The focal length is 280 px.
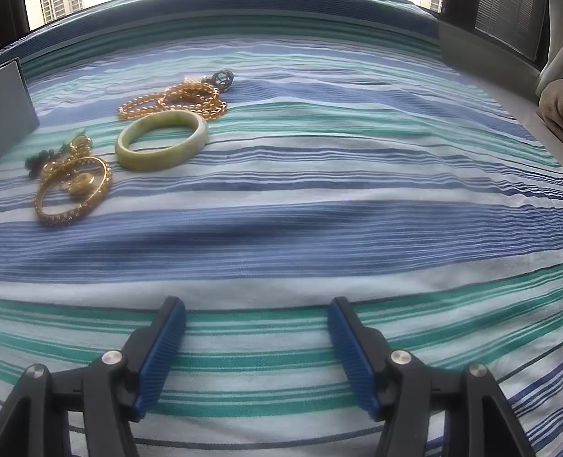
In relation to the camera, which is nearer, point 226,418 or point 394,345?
point 226,418

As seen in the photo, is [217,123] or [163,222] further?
[217,123]

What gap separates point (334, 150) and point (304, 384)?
16.5cm

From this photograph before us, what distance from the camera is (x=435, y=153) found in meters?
0.225

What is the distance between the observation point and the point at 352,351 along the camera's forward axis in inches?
3.48

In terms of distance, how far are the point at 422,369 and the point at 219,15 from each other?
63.1 centimetres

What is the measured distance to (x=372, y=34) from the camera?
503 millimetres

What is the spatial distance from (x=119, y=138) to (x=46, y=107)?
24.8 cm

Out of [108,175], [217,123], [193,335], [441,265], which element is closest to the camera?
[193,335]

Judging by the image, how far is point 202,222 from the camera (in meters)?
0.153

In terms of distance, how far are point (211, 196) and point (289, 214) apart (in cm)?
4.9

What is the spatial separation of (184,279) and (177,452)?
0.081m

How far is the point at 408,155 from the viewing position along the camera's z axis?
21.6 cm

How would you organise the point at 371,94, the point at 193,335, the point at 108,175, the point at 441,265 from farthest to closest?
the point at 371,94
the point at 108,175
the point at 441,265
the point at 193,335

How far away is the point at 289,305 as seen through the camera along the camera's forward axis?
0.127 meters

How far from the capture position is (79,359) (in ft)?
0.314

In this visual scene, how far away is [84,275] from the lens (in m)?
0.124

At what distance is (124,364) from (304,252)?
10.2cm

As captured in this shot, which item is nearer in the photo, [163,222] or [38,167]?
[163,222]

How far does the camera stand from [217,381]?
101 mm

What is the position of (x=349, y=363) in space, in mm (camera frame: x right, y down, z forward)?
(24, 47, 90)

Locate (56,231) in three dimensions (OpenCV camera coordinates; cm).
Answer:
(-14.4, 0.2, 14.1)

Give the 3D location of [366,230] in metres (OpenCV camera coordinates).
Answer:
(0.049, 0.001, 0.160)
